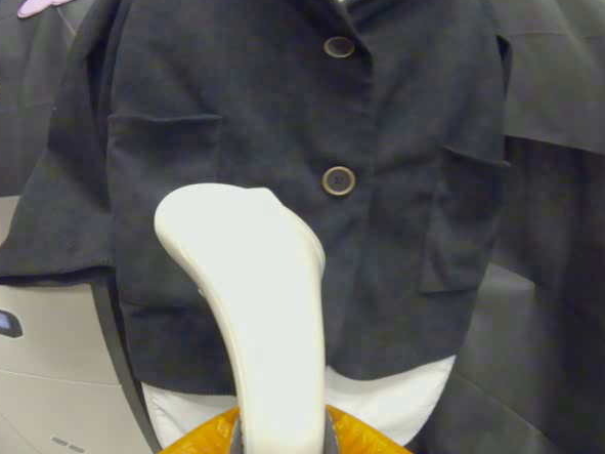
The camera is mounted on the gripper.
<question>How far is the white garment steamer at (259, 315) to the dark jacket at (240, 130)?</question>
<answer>15.8cm</answer>
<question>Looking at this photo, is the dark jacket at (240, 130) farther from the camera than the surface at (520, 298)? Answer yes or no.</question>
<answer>no</answer>
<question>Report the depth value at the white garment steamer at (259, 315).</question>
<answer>11.3cm</answer>
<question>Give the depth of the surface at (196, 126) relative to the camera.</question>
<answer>20.7cm</answer>
